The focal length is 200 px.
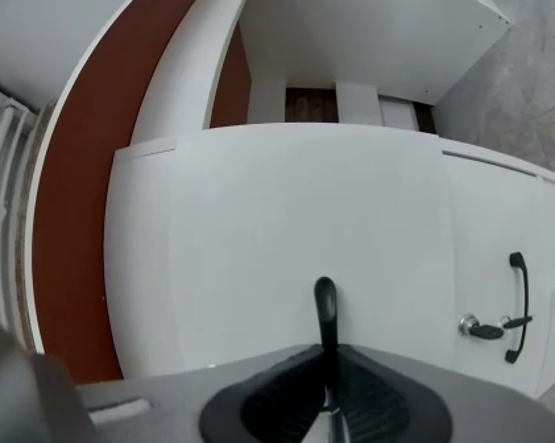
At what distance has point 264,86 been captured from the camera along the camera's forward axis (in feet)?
2.178

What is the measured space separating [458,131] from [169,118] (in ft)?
2.780

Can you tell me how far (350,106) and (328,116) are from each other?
95 millimetres

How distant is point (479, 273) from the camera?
118mm

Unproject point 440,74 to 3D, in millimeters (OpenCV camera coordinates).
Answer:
(530, -555, 474)

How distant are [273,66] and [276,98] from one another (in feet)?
0.347

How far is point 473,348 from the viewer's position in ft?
0.343

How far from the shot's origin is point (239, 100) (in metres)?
0.544

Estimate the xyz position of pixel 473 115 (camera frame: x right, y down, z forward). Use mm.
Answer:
(618, -390, 424)

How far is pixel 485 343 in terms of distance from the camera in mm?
103

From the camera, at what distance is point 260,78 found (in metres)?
0.648

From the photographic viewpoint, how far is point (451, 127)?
54.6 cm

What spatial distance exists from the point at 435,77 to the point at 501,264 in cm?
76.3

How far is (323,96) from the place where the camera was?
711mm

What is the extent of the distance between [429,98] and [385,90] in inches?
7.81

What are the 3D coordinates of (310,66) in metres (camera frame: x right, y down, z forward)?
(0.080, -0.515, 0.580)

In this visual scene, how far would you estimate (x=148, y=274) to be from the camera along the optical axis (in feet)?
0.535
